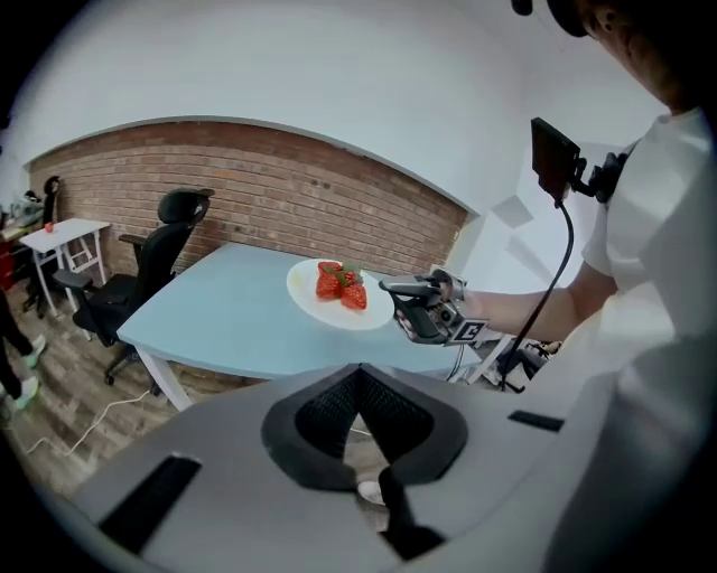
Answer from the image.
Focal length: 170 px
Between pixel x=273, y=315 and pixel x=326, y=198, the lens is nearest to pixel x=273, y=315.
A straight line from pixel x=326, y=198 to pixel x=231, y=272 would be 63.2 centimetres long.
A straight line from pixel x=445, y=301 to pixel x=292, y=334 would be 38.9 centimetres long.
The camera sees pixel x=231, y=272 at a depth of 59.2 centimetres.
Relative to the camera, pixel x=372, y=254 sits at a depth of 112.2 centimetres.
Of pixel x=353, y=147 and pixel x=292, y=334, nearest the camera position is pixel x=292, y=334.
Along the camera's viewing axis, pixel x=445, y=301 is 26.2 centimetres out.
